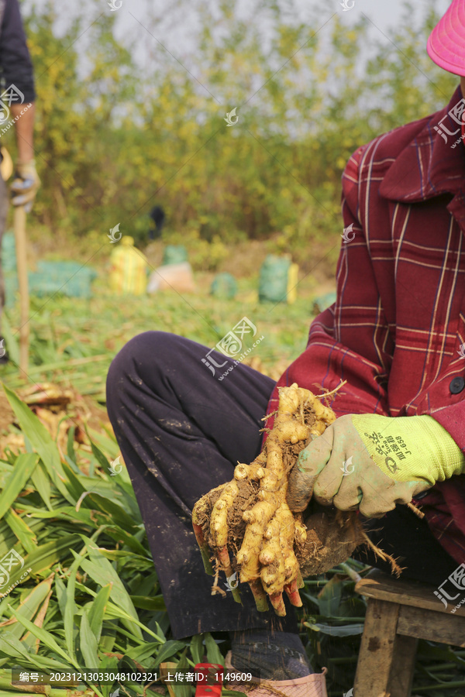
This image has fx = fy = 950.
### Which would the camera see as farther away: the work glove @ 25,184 or point 461,150?
The work glove @ 25,184

### distance from camera to point 273,446, in metres?
About 1.99 m

### Now find how far the work glove @ 25,184 is from point 415,542. (Unit: metres)
About 2.23 m

### distance camera point 335,487
(Unit: metres)
About 1.92 m

